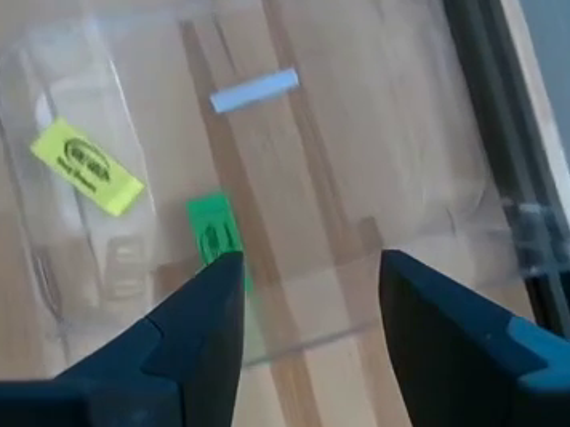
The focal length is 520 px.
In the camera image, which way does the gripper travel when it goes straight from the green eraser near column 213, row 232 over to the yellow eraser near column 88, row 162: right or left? left
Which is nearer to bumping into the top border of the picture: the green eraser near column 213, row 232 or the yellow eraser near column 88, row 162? the yellow eraser
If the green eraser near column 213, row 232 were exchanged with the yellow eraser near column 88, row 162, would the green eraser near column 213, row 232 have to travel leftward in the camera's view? yes
